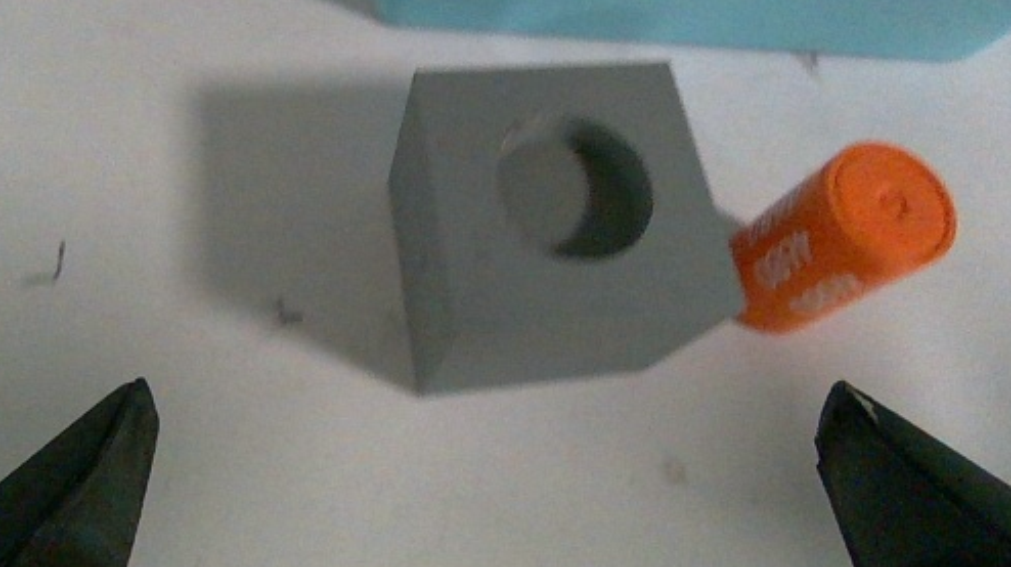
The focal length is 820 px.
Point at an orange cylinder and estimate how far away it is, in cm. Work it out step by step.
Pixel: (872, 217)
Edge pixels: (806, 180), (862, 294)
Size in pixels = sqrt((862 - 806)^2 + (294 - 180)^2) = 127 px
Physical size: about 4.2 cm
Depth = focal length * physical size / size in pixels = 820 * 4.2 / 127 = 27.1 cm
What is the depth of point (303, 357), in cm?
29.8
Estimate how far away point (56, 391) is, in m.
0.284
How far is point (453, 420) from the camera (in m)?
0.294
